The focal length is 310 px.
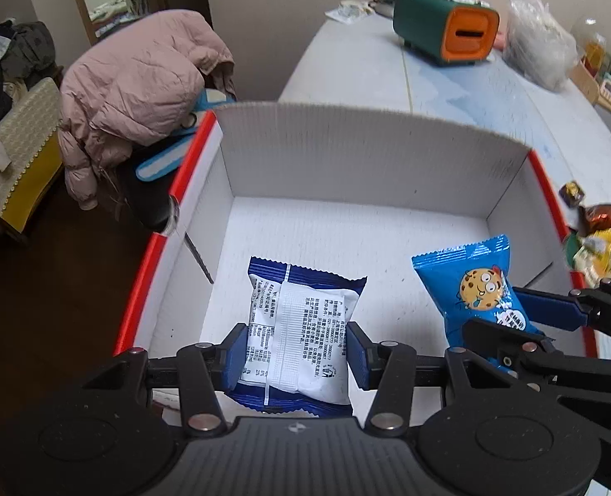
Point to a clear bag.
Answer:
(537, 48)

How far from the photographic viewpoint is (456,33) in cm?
43.8

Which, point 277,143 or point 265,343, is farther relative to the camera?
point 277,143

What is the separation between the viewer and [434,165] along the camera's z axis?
25.6 centimetres

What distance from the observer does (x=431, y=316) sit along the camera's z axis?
0.249 m

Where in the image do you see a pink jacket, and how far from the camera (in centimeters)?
(141, 87), 63.4 centimeters

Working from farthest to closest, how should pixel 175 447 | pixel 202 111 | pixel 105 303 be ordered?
pixel 105 303 → pixel 202 111 → pixel 175 447

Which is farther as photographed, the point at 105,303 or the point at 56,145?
the point at 56,145

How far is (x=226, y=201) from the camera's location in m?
0.290

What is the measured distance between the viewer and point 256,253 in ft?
0.921

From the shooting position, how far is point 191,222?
0.205 meters

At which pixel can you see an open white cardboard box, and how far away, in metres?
(365,144), 0.248 metres

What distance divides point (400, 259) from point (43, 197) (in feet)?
5.804

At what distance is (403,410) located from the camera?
0.062 m

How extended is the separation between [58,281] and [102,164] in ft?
2.048

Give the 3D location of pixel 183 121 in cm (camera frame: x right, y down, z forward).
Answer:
(-35.4, -37.1, 80.8)

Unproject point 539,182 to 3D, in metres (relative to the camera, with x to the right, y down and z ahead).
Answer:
(0.195, -0.055, 0.201)

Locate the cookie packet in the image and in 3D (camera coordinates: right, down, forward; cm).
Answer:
[478, 291], at (9.8, 2.4, 15.5)

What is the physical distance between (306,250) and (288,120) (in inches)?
4.55

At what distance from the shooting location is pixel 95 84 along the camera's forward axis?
614mm

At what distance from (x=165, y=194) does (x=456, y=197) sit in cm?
67.1
